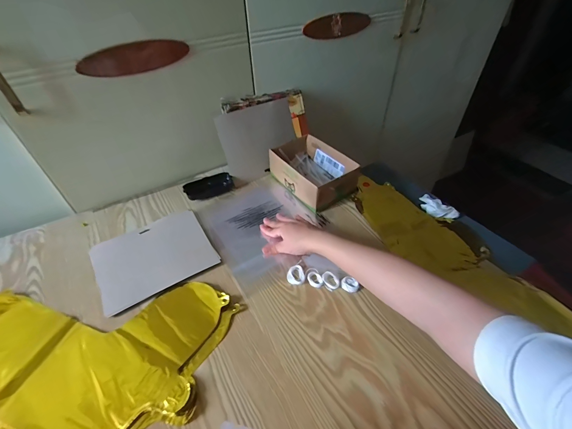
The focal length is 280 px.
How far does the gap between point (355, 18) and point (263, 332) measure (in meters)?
0.758

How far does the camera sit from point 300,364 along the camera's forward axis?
39.0 cm

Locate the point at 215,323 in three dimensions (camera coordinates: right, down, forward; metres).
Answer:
(-0.109, 0.167, 0.431)

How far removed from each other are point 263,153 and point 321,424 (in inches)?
21.77

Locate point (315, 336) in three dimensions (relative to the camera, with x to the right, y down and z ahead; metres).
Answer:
(0.043, 0.180, 0.416)

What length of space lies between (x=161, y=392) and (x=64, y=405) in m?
0.119

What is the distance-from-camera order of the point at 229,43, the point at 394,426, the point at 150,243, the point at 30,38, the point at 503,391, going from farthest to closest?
1. the point at 30,38
2. the point at 229,43
3. the point at 150,243
4. the point at 394,426
5. the point at 503,391

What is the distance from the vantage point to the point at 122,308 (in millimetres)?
456

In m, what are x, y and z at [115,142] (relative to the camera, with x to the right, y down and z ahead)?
(-0.389, -0.164, 0.641)

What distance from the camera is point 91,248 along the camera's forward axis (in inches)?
21.62

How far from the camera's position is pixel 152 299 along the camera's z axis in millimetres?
468

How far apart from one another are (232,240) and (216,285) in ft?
0.332

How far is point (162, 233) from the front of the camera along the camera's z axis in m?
0.568

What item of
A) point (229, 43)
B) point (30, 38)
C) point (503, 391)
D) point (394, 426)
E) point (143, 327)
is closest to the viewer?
point (503, 391)

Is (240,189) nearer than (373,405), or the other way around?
(373,405)

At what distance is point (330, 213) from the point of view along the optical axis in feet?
1.989

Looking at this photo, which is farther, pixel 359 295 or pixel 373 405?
pixel 359 295

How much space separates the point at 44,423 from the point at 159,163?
527mm

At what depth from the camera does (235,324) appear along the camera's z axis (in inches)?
17.02

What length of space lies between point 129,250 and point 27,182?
1.852ft

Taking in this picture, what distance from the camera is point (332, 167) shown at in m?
0.677

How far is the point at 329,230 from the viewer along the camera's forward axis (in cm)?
58.7

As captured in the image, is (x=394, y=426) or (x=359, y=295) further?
(x=359, y=295)
